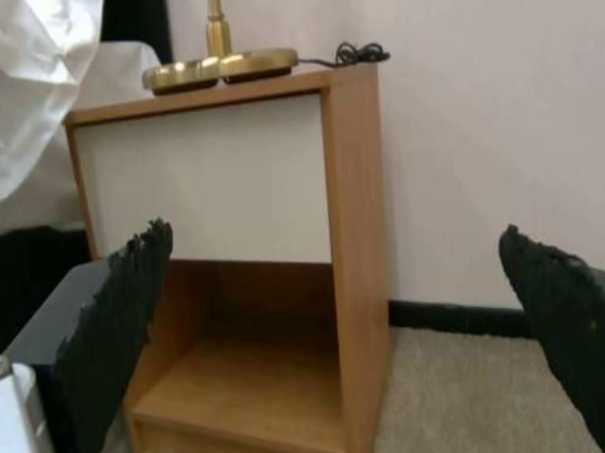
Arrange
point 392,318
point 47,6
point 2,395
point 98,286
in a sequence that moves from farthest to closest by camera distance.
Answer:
point 392,318
point 47,6
point 98,286
point 2,395

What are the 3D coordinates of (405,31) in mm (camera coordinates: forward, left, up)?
(702, -184, 261)

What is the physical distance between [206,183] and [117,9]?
49.7 cm

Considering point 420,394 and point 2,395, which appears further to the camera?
point 420,394

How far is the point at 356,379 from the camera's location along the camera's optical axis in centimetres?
49.2

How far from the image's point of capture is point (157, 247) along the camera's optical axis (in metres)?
0.115

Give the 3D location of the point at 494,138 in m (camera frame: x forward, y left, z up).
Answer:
(0.688, -0.338, 0.115)

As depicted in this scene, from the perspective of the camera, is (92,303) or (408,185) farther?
(408,185)

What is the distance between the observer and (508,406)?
0.619 metres

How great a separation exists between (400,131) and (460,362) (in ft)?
1.121

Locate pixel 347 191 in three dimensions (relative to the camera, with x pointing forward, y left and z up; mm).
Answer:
(458, -52, 30)

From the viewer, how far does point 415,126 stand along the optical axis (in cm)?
73.2

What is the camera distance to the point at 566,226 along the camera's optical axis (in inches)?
26.61

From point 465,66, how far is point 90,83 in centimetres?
63.9

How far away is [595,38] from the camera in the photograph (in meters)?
0.607

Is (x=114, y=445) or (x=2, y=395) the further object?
(x=114, y=445)

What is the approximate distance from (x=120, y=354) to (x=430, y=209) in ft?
2.377

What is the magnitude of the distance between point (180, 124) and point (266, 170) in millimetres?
111

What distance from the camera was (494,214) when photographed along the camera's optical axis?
2.343 ft

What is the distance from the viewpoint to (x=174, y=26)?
0.856m

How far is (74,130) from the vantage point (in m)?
0.508

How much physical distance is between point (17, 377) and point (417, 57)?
72.9 cm

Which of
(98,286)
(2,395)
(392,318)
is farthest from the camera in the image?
(392,318)
